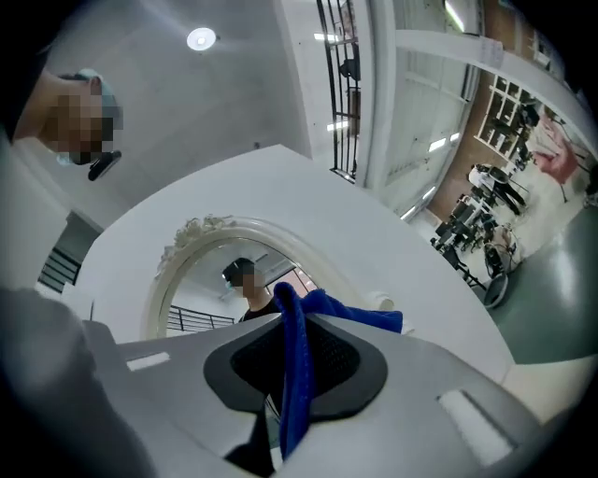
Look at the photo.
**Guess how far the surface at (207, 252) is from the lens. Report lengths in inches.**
around 15.3 in

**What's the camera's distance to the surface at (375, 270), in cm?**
around 25.0 cm

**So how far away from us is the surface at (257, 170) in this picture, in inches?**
around 22.7 in

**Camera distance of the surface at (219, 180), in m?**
around 0.598 m

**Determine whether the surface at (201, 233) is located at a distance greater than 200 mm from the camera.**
yep

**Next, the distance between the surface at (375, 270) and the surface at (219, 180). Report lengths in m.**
around 0.723 m

